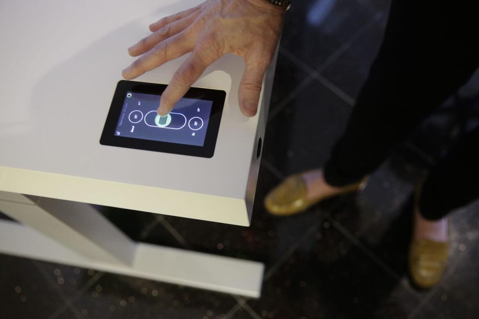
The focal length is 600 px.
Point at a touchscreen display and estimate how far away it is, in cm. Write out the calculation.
Location: (167, 125)
Opposite edges: (120, 116), (208, 122)
Span in the image = √((208 − 120)² + (122 − 116)²) = 88 px
Physical span ≈ 10.6 cm
Distance = focal length × physical span ÷ span in the image = 600 × 10.6 ÷ 88 = 72.3 cm
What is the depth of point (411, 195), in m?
1.453
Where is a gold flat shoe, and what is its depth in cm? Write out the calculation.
Location: (297, 196)
Opposite edges: (264, 202), (361, 185)
Span in the image = √((361 − 264)² + (202 − 185)²) = 98 px
Physical span ≈ 23.3 cm
Distance = focal length × physical span ÷ span in the image = 600 × 23.3 ÷ 98 = 142.7 cm
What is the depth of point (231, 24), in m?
0.750
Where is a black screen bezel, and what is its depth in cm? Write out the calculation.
Location: (163, 145)
Opposite edges: (106, 118), (219, 123)
Span in the image = √((219 − 106)² + (123 − 118)²) = 113 px
Physical span ≈ 13.5 cm
Distance = focal length × physical span ÷ span in the image = 600 × 13.5 ÷ 113 = 71.7 cm
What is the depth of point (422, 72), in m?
0.869
